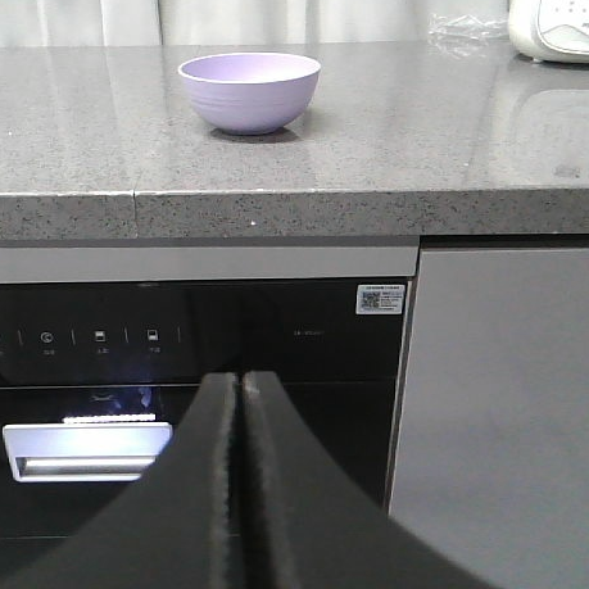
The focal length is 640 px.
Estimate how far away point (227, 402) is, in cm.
10.3
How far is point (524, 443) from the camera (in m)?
0.62
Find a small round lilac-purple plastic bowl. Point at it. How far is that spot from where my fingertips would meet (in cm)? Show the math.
Where the fingertips would meet: pixel (240, 421), depth ~ 12.0 cm
Small round lilac-purple plastic bowl: pixel (249, 94), depth ~ 55.5 cm
Forward = object depth - fingertip depth = 55.5 - 12.0 = 43.5 cm
Right of the fingertips ~ 0.8 cm
Down from the fingertips ~ -17.7 cm
Distance = sqrt(forward**2 + right**2 + down**2) = sqrt(43.5**2 + 0.8**2 + (-17.7)**2) = 47.0 cm
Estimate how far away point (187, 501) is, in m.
0.07
